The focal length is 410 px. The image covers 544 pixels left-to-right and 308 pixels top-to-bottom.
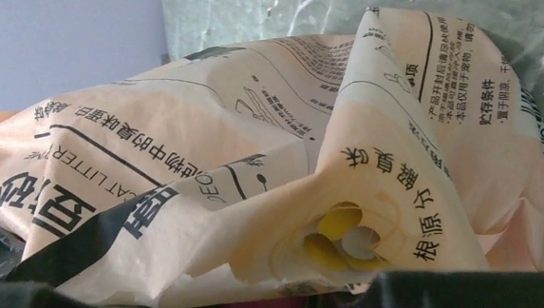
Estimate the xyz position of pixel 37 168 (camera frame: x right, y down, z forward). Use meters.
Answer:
(-0.064, 0.004, 0.115)

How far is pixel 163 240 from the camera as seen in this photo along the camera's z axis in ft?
0.250

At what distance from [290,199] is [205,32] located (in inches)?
16.08

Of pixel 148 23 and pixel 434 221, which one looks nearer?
pixel 434 221

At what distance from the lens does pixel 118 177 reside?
110 millimetres

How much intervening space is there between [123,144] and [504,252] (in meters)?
0.122

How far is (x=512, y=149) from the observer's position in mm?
134

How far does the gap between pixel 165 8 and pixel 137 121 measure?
1.647 ft

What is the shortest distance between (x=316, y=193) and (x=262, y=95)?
0.064 metres

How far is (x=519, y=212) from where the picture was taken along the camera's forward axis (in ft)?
0.425

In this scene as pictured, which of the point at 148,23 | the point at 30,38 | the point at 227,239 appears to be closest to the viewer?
the point at 227,239

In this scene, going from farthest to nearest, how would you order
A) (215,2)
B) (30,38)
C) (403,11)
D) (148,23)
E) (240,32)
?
(148,23) > (30,38) > (215,2) > (240,32) > (403,11)

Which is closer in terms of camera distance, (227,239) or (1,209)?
(227,239)

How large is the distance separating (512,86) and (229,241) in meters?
0.123

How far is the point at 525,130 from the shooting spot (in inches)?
5.40

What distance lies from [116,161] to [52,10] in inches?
20.50

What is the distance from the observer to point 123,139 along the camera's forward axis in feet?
0.380

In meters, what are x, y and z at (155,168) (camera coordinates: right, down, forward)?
(-0.031, 0.004, 0.111)

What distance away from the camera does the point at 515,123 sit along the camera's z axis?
0.452ft

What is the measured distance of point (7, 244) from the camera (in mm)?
142

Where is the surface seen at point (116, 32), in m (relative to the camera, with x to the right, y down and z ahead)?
(-0.220, -0.171, 0.591)

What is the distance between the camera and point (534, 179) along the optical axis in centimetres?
13.1

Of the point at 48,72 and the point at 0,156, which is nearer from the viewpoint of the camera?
the point at 0,156
